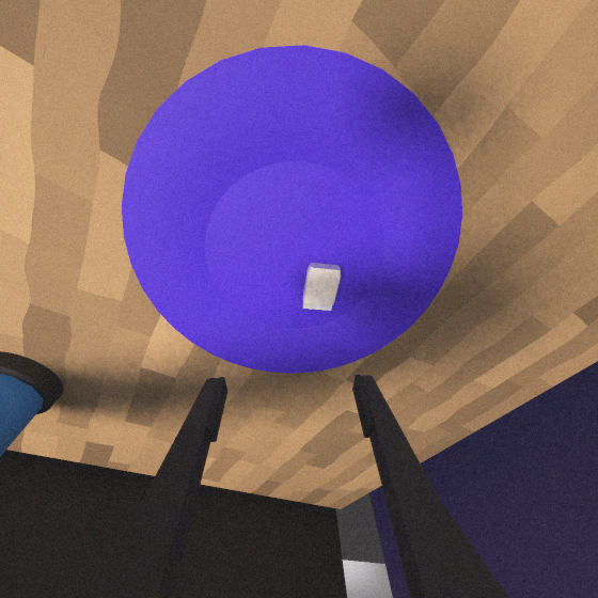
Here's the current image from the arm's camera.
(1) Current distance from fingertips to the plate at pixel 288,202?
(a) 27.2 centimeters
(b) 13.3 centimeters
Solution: (b) 13.3 centimeters
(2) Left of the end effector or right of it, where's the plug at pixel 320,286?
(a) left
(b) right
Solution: (b) right
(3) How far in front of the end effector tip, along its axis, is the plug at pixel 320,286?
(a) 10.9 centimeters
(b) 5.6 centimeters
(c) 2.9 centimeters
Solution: (a) 10.9 centimeters
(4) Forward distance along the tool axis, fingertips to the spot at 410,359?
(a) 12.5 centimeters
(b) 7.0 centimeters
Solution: (a) 12.5 centimeters
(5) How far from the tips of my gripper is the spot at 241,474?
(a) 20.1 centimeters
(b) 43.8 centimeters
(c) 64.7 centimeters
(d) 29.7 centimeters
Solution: (b) 43.8 centimeters
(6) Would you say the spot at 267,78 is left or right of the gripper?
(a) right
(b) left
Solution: (b) left
